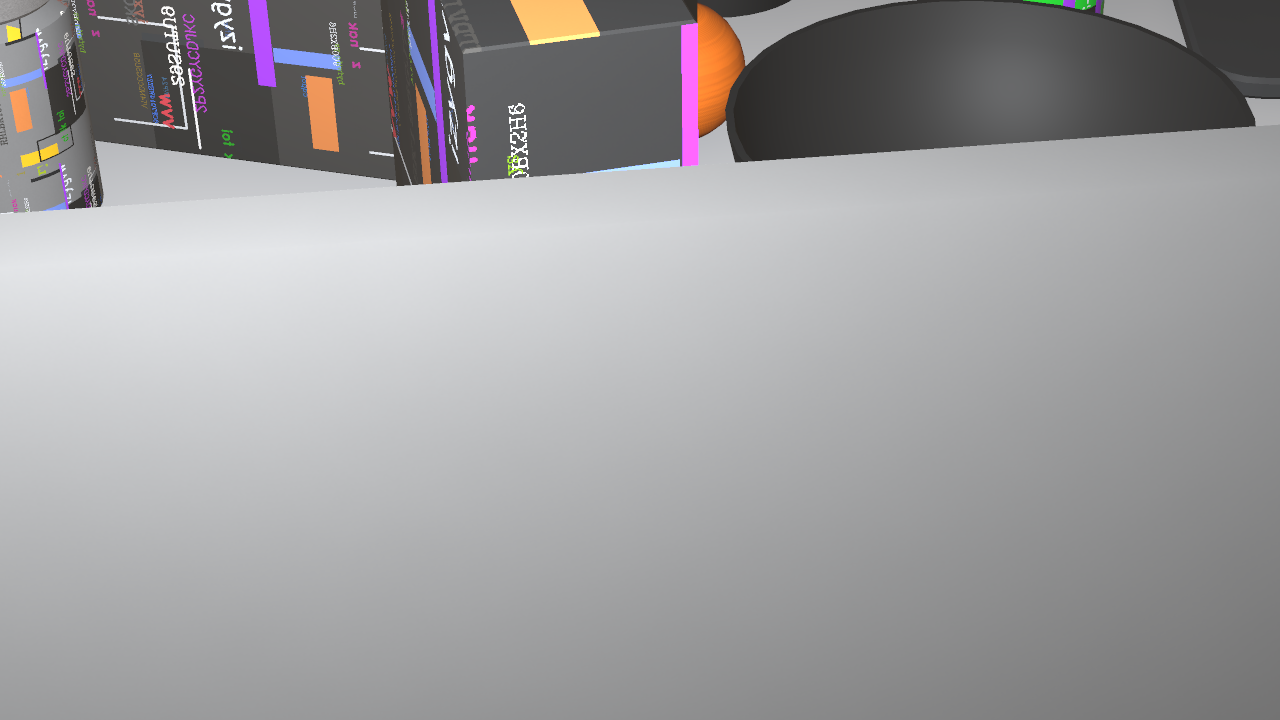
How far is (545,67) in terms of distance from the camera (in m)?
0.608

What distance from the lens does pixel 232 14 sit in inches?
37.11

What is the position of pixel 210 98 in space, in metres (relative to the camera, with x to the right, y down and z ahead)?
(-0.174, -0.106, 0.968)

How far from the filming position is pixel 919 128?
94.1 cm

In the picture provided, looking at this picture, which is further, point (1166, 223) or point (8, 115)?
point (8, 115)

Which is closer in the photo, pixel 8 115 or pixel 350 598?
pixel 350 598

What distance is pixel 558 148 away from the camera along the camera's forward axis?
2.040 feet

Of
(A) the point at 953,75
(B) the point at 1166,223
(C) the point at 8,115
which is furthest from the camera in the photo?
(A) the point at 953,75

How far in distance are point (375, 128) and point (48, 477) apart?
48.8cm

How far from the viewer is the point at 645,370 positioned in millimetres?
481

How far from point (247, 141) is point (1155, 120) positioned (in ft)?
1.189

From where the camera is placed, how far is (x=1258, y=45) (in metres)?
1.028

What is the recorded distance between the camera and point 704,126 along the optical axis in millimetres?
968

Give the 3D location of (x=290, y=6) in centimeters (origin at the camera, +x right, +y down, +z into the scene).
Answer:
(-13.6, -13.8, 93.3)

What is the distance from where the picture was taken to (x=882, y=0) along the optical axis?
1093 mm

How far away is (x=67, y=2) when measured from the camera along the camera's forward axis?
0.896 meters

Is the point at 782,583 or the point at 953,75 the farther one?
the point at 953,75

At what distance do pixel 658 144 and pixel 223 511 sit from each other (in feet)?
0.615

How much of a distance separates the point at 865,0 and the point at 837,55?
0.572 ft

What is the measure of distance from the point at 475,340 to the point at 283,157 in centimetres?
52.0

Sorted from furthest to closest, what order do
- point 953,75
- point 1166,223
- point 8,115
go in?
point 953,75 > point 8,115 > point 1166,223

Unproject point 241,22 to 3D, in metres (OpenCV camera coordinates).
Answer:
(-0.157, -0.133, 0.944)

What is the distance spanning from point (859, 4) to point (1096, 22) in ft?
0.616
